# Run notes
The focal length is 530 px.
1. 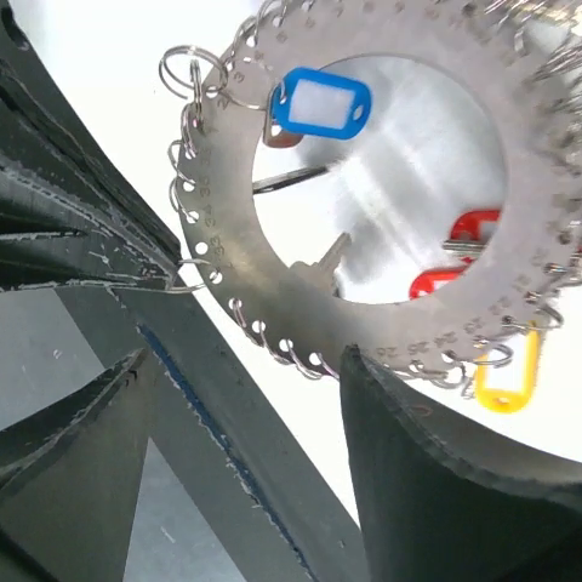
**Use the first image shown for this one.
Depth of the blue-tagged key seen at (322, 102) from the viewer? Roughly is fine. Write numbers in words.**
eighteen centimetres

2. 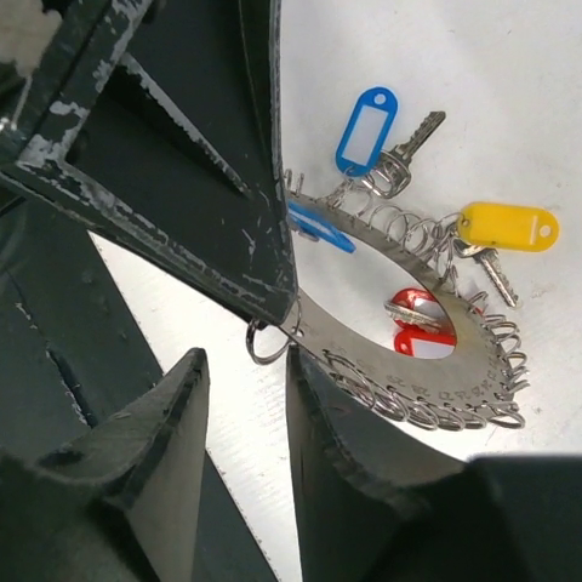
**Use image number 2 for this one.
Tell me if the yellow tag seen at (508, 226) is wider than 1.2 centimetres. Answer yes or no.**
yes

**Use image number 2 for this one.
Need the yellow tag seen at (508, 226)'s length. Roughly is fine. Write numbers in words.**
five centimetres

